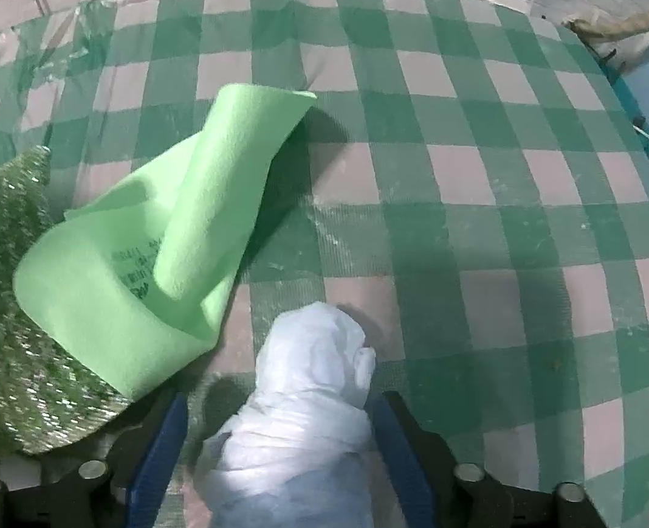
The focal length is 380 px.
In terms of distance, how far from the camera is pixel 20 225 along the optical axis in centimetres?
9.1

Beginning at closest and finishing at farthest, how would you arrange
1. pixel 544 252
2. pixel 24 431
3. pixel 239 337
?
pixel 24 431 < pixel 239 337 < pixel 544 252

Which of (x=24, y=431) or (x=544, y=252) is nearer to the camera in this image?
(x=24, y=431)

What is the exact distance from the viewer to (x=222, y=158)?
0.376ft

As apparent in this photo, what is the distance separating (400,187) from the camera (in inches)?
6.71

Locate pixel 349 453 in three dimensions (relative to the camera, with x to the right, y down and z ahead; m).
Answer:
(0.009, 0.055, 0.100)

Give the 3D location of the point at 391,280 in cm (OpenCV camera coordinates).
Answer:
(2.8, 0.7, 15.4)

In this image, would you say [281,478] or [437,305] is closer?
[281,478]

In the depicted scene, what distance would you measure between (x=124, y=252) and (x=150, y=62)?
12.7 centimetres

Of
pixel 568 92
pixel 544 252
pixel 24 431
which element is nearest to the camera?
pixel 24 431

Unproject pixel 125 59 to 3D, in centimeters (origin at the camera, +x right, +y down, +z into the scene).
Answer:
(-11.2, -12.5, 17.6)

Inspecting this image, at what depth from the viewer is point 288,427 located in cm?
10.0

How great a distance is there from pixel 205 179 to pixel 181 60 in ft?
0.384

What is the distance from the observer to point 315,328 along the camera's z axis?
12.0cm

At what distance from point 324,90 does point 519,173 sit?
0.365ft

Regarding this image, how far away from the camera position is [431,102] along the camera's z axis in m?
0.189

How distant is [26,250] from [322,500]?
116mm

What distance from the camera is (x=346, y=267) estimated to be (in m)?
0.155

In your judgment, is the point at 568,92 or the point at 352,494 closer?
the point at 352,494

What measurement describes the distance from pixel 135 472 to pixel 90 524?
1.9cm

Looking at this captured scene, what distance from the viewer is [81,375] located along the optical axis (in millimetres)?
90

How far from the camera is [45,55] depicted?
0.169 m

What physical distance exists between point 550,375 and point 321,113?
0.541ft
